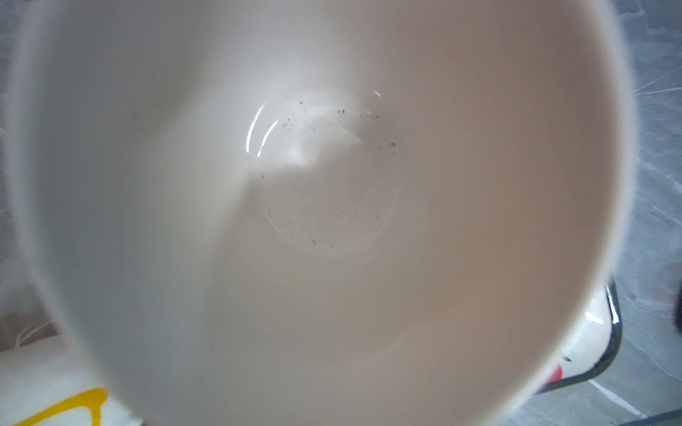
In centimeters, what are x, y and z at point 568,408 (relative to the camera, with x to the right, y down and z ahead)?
(23.1, 18.2, 23.3)

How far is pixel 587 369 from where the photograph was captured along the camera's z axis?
218mm

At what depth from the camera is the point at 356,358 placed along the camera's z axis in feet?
0.275

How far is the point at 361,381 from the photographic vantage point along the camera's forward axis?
0.078m

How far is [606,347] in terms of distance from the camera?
219mm

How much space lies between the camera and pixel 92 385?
162 millimetres

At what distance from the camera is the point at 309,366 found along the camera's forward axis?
7.8 cm

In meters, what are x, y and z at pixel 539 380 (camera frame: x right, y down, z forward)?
(0.051, 0.039, 0.058)

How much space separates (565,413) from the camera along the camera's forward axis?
0.764ft

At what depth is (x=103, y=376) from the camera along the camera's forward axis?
0.181ft

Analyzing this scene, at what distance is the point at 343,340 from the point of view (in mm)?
91
